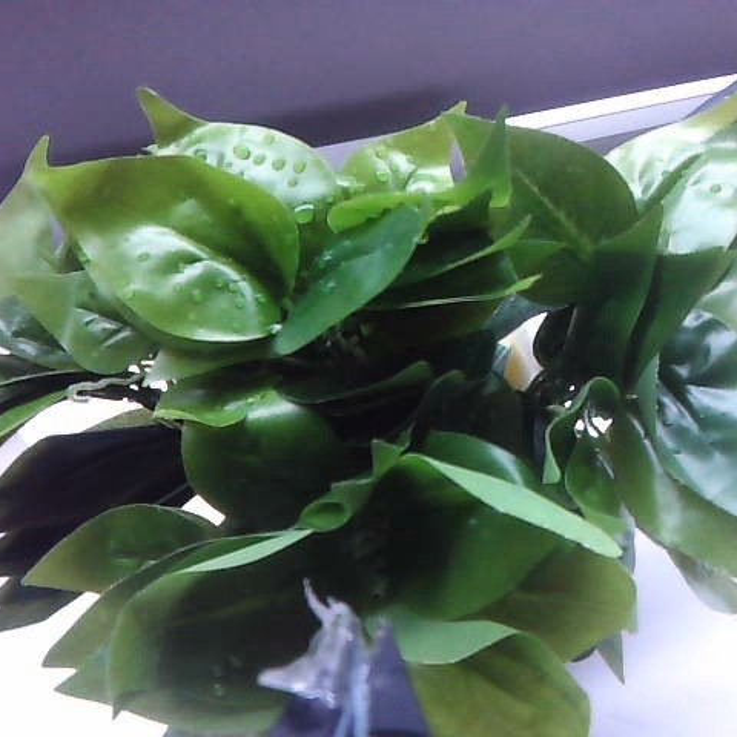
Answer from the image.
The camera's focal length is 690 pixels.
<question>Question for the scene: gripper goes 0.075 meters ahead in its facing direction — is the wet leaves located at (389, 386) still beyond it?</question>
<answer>yes</answer>
